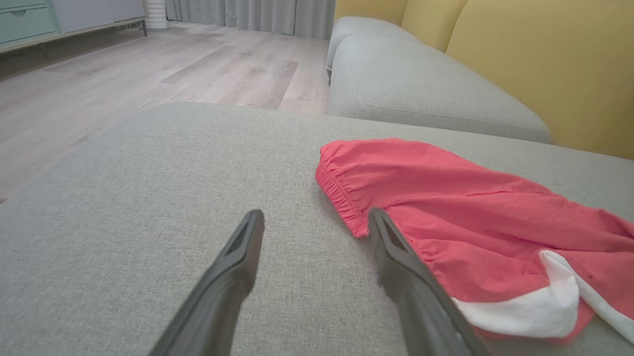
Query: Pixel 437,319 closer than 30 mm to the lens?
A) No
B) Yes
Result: A) No
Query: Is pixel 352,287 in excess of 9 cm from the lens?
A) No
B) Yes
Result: B) Yes
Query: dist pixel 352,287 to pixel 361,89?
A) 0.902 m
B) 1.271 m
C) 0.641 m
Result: C) 0.641 m
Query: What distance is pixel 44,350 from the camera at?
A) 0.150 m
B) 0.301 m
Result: A) 0.150 m
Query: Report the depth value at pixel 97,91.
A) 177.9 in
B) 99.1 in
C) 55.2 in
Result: C) 55.2 in
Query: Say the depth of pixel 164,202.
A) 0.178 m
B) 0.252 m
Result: B) 0.252 m
